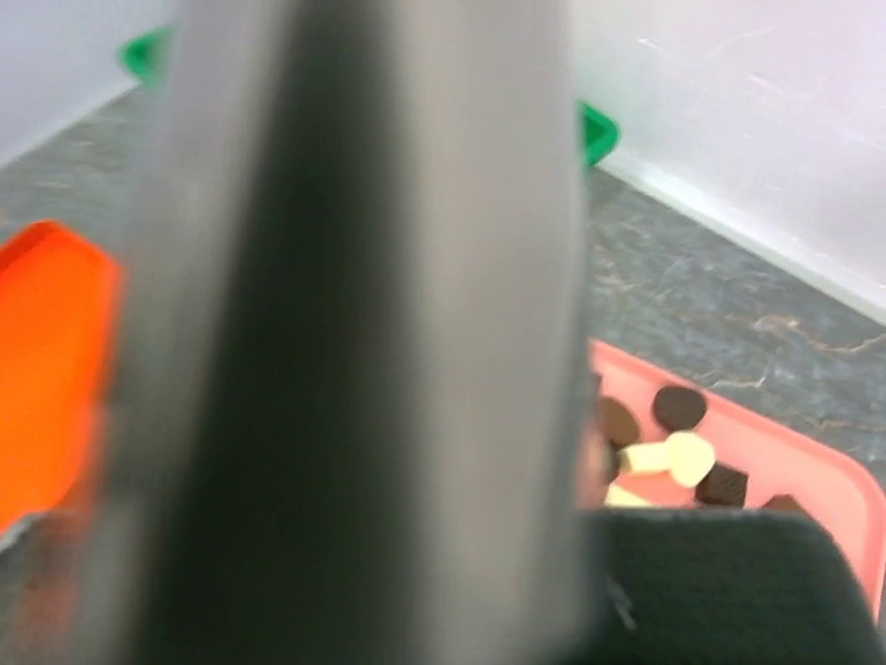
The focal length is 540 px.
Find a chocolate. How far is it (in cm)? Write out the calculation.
Position in the image: (679, 405)
Endpoints: (652, 408), (706, 408)
Size in the image = 706 - 652 = 54 px
Real size ~ 3.5 cm
Distance = focal length * real size / size in the image = 540 * 3.5 / 54 = 35.0 cm
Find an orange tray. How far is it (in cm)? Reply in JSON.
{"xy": [60, 283], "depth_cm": 42.3}
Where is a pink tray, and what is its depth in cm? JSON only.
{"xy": [782, 460], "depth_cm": 35.4}
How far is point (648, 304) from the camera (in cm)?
41.6
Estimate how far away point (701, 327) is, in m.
0.407
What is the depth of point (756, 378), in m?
0.387
